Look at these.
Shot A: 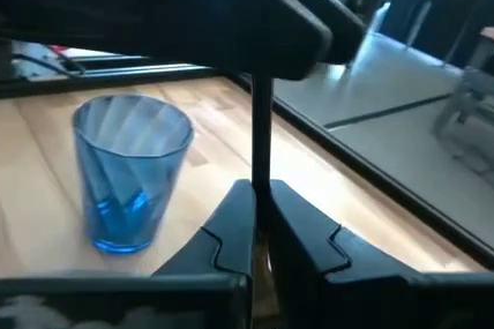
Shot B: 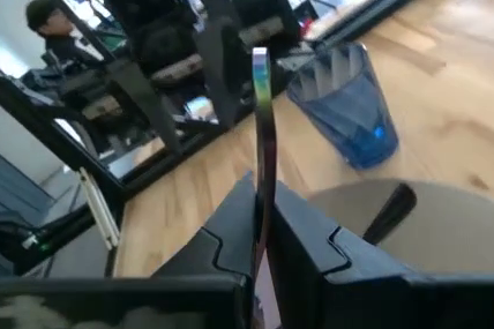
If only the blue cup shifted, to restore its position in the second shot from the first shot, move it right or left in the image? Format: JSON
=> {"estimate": "right"}
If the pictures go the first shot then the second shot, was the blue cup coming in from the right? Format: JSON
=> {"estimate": "no"}
